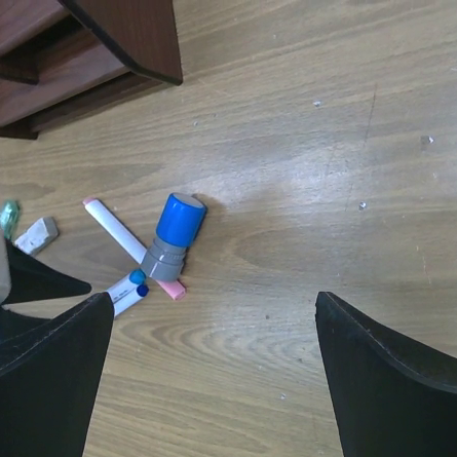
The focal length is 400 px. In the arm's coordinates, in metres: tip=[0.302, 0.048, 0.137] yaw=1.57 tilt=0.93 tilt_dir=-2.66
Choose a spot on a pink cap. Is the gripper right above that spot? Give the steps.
Pink cap: pixel (175, 288)
Going straight down, the gripper lands at: (323, 265)
Offset right in the picture ≈ -0.112 m
Offset up in the picture ≈ -0.022 m
Picture right, in the arm's axes = (cos(yaw), sin(yaw)) = (cos(1.57), sin(1.57)) = (0.001, 1.000)
Picture up, in the arm's axes = (-sin(yaw), cos(yaw)) = (-1.000, 0.001)
Move = offset right × picture right + offset up × picture up = -0.112 × (0.001, 1.000) + (-0.022) × (-1.000, 0.001) = (0.022, -0.112) m
Target = tip + move = (0.302, 0.048) + (0.022, -0.112) = (0.324, -0.064) m
Distance to move = √(0.022² + (-0.112)²) = 0.114 m
Lined up (within 0.02 m)? 0.114 ≥ 0.02, so no
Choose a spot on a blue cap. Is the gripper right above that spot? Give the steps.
Blue cap: pixel (183, 213)
Going straight down, the gripper lands at: (323, 265)
Offset right in the picture ≈ -0.090 m
Offset up in the picture ≈ 0.035 m
Picture right, in the arm's axes = (cos(yaw), sin(yaw)) = (cos(1.57), sin(1.57)) = (0.001, 1.000)
Picture up, in the arm's axes = (-sin(yaw), cos(yaw)) = (-1.000, 0.001)
Move = offset right × picture right + offset up × picture up = -0.090 × (0.001, 1.000) + 0.035 × (-1.000, 0.001) = (-0.035, -0.090) m
Target = tip + move = (0.302, 0.048) + (-0.035, -0.090) = (0.267, -0.042) m
Distance to move = √((-0.035)² + (-0.090)²) = 0.097 m
Lined up (within 0.02 m)? 0.097 ≥ 0.02, so no
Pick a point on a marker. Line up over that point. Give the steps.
Marker: pixel (94, 205)
Going straight down, the gripper lands at: (323, 265)
Offset right in the picture ≈ -0.197 m
Offset up in the picture ≈ 0.043 m
Picture right, in the arm's axes = (cos(yaw), sin(yaw)) = (cos(1.57), sin(1.57)) = (0.001, 1.000)
Picture up, in the arm's axes = (-sin(yaw), cos(yaw)) = (-1.000, 0.001)
Move = offset right × picture right + offset up × picture up = -0.197 × (0.001, 1.000) + 0.043 × (-1.000, 0.001) = (-0.043, -0.197) m
Target = tip + move = (0.302, 0.048) + (-0.043, -0.197) = (0.259, -0.149) m
Distance to move = √((-0.043)² + (-0.197)²) = 0.202 m
Lined up to begin with (within 0.02 m)? 0.202 ≥ 0.02, so no
